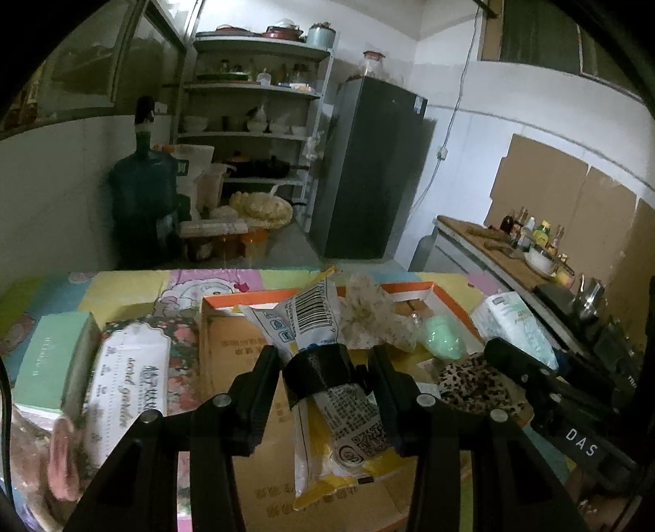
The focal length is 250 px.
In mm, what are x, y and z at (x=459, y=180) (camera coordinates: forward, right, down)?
(1575, 943, -630)

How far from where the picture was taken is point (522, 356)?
111 mm

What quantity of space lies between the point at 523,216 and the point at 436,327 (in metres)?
1.364

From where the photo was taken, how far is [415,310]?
31.8cm

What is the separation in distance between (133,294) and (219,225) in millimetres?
623

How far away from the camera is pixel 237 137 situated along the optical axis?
1.669m

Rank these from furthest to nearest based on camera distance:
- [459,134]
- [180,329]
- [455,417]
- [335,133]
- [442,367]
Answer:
[335,133]
[459,134]
[442,367]
[180,329]
[455,417]

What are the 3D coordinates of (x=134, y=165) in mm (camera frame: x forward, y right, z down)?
(594, -615, -341)

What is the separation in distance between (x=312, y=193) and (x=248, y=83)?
1070mm

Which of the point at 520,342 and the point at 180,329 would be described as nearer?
the point at 520,342

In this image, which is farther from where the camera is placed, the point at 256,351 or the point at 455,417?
the point at 256,351

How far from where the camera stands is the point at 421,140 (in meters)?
1.734

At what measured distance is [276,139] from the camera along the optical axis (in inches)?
71.09

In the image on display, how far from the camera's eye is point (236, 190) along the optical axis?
67.91 inches

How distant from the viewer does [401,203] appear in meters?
2.058

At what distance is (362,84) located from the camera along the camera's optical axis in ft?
4.430

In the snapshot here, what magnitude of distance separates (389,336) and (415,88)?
8.153 ft

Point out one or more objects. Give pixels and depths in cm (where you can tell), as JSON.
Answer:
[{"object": "dark fridge", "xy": [364, 167], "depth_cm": 172.9}, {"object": "orange-rimmed cardboard tray", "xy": [229, 340], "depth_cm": 21.8}, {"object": "plush toy", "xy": [34, 448]}, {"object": "green box", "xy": [51, 361]}, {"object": "floral tissue pack", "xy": [129, 377], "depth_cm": 10.5}, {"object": "water jug", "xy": [142, 196]}]
